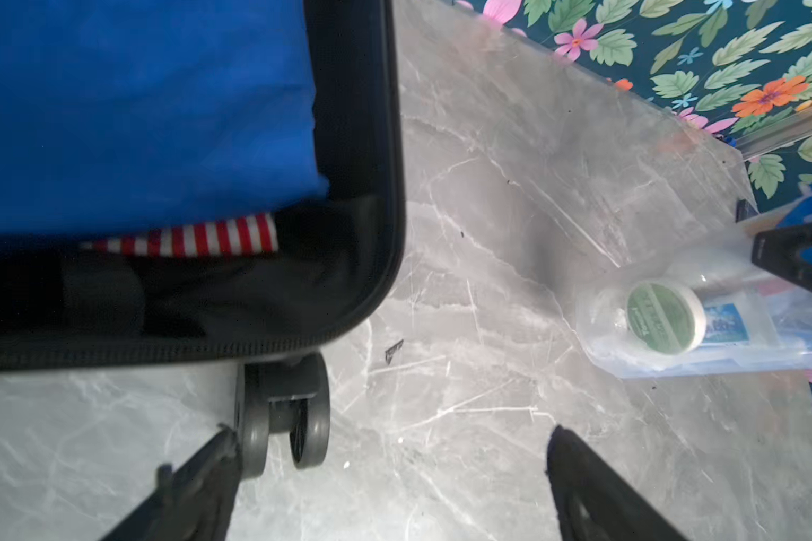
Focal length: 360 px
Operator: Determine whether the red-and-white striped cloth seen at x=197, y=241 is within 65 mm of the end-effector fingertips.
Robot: nope
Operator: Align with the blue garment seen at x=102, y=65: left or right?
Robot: left
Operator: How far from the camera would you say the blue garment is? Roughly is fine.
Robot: 164 mm
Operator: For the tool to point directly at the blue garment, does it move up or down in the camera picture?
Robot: up
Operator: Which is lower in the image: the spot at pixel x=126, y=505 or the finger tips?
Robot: the spot at pixel x=126, y=505
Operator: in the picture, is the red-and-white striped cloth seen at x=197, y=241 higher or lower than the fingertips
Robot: higher
